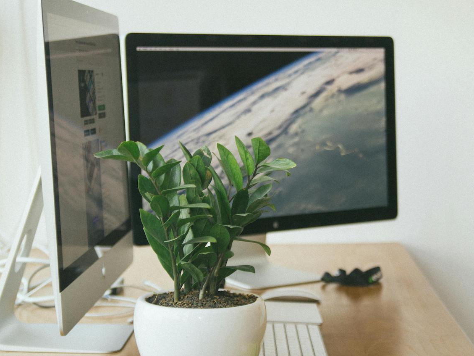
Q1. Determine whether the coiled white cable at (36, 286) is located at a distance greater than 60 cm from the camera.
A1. yes

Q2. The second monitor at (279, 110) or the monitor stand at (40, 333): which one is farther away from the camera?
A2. The second monitor lies farther out.

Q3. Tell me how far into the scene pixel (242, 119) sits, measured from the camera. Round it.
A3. The depth is 152 cm.

